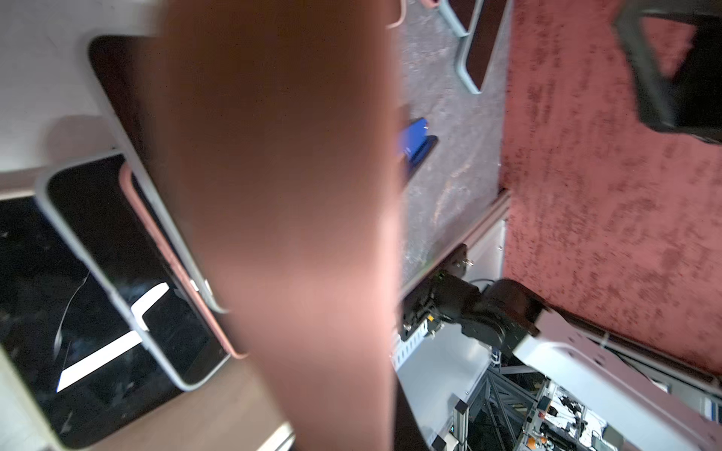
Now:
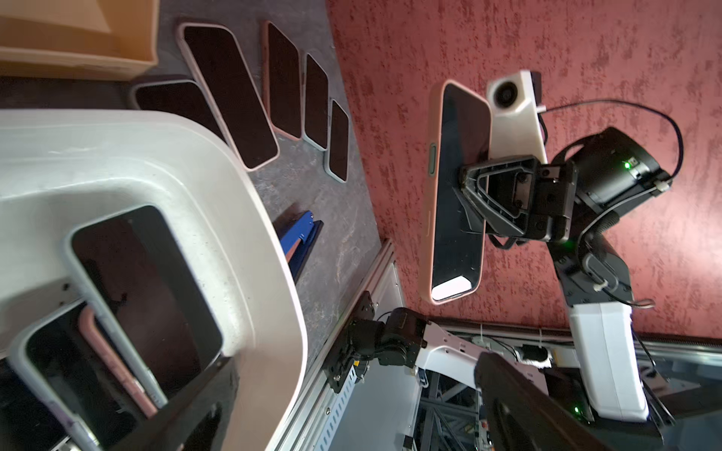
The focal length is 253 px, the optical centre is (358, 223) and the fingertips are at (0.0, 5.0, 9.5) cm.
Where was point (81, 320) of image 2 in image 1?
[120, 174]
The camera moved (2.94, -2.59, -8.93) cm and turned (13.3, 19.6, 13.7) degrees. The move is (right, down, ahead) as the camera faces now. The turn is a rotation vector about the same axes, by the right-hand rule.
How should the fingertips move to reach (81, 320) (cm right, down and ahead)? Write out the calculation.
Same point in image 1: (120, 174)
Lens distortion: small
Corrected for the turn = (120, 174) rotated by (-13.3, -19.6, -13.7) degrees = (-141, 330)
Disparity in x = -141 - 81 = -222 px
Pixels from centre = -141 - 358 = -499 px
Depth = (focal length * move right - pixels from centre * move ahead) / disparity = (253 * 2.94 - (-499) * (-8.93)) / (-222) = (743.82 - 4456.07) / (-222) = -3712.25 / (-222) = 16.7 cm
Right of the camera: about -18.4 cm
Down from the camera: about 6.0 cm
Offset = (right, down, depth) - fingertips = (-18.4, 6.0, 16.7) - (0.0, 5.0, 9.5) = (-18.4, 1.0, 7.2) cm
Between the fingers? no
